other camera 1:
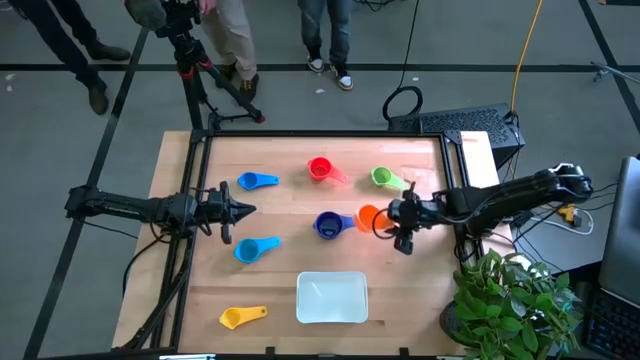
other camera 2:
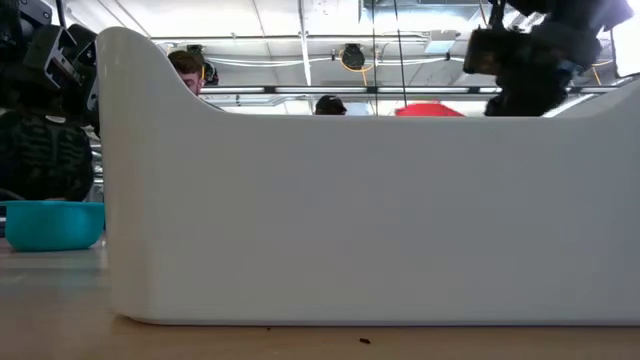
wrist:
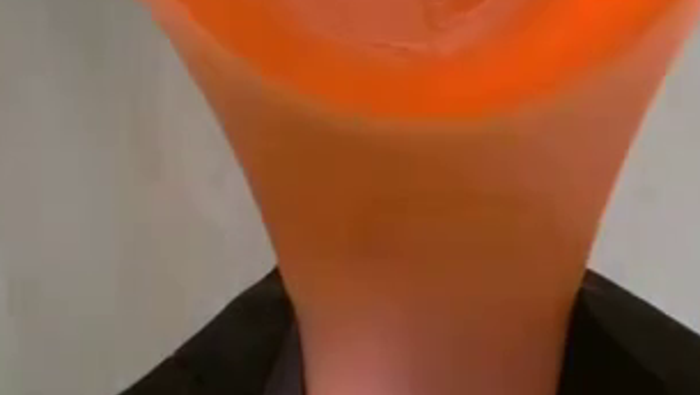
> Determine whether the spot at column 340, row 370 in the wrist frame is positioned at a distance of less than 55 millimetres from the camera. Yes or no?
No
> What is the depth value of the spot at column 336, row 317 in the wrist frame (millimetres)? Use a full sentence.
The camera is separated from the spot at column 336, row 317 in the wrist frame by 88 millimetres.
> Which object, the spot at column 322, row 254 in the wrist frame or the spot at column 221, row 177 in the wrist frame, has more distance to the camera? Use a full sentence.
Of the spot at column 322, row 254 in the wrist frame and the spot at column 221, row 177 in the wrist frame, the more remote from the camera is the spot at column 221, row 177 in the wrist frame.
